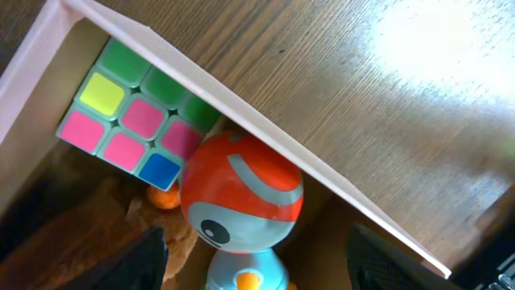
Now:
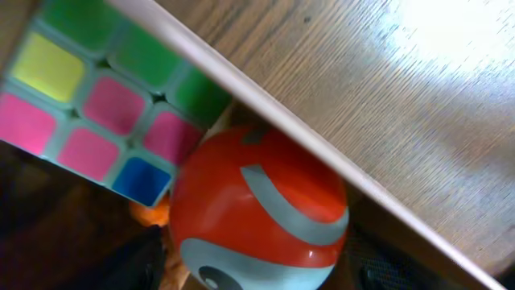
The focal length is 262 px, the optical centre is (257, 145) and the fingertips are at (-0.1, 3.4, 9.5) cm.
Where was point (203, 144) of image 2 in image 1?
[203, 143]
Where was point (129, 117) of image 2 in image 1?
[152, 125]
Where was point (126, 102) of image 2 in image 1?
[151, 115]
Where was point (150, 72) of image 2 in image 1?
[167, 95]
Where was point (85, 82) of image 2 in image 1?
[124, 102]
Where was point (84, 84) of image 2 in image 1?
[123, 103]
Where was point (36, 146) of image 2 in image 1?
[90, 146]
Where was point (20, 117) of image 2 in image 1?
[81, 126]
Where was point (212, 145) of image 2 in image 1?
[209, 143]
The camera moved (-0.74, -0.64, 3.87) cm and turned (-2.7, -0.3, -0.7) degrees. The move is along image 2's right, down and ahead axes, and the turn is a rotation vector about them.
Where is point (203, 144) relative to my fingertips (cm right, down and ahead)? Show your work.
Same point in image 1: (203, 143)
Lens distortion: small
Without the rotation = (203, 143) rotated by (2.7, 0.3, 0.7) degrees = (204, 130)
Parallax in y = 130 - 144 = -14 px
Pixels from centre = 130 - 145 = -15 px
Depth = (focal length × move down - pixels from centre × move ahead) / parallax = (262 × (-0.64) - (-15) × 3.87) / (-14) = (-167.68 - (-58.05)) / (-14) = -109.63 / (-14) = 7.8 cm
Right of the camera = (x - centre x) × depth / focal length = (203 - 257) × 7.8 / 262 = -1.6 cm
Down from the camera = (y - centre y) × depth / focal length = (144 - 145) × 7.8 / 262 = 0.0 cm
Offset = (right, down, depth) - fingertips = (-1.6, 0.0, 7.8) - (-0.1, 3.4, 9.5) = (-1.5, -3.4, -1.7) cm
Between the fingers? no
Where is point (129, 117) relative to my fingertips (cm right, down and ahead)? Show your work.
Same point in image 1: (152, 125)
Lens distortion: small
Without the rotation = (152, 125) rotated by (2.7, 0.3, 0.7) degrees = (153, 111)
Parallax in x = 153 - 129 = 24 px
Pixels from centre = 153 - 257 = -104 px
Depth = (focal length × move right - pixels from centre × move ahead) / parallax = (262 × (-0.74) - (-104) × 3.87) / 24 = (-193.88 - (-402.48)) / 24 = 208.6 / 24 = 8.7 cm
Right of the camera = (x - centre x) × depth / focal length = (129 - 257) × 8.7 / 262 = -4.3 cm
Down from the camera = (y - centre y) × depth / focal length = (117 - 145) × 8.7 / 262 = -0.9 cm
Offset = (right, down, depth) - fingertips = (-4.3, -0.9, 8.7) - (-0.1, 3.4, 9.5) = (-4.2, -4.3, -0.8) cm
Between the fingers? no
